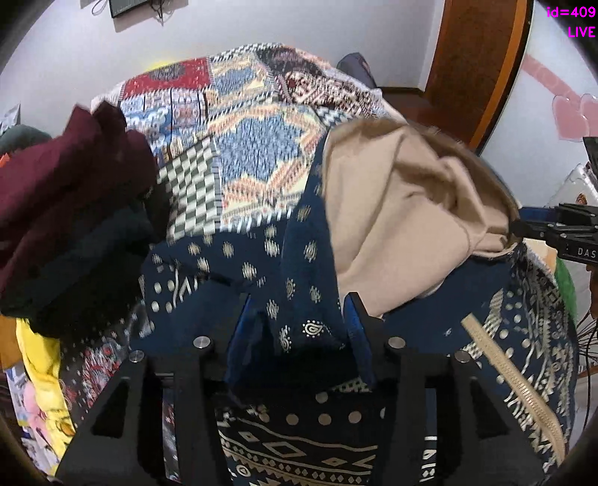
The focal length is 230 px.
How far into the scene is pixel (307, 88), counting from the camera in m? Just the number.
0.428

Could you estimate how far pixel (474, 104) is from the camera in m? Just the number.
1.146

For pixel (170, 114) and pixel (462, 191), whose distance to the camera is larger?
pixel (170, 114)

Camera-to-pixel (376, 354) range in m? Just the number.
0.071

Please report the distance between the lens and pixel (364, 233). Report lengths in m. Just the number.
0.145

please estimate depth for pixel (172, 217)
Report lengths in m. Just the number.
0.257

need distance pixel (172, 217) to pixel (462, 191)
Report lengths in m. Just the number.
0.314

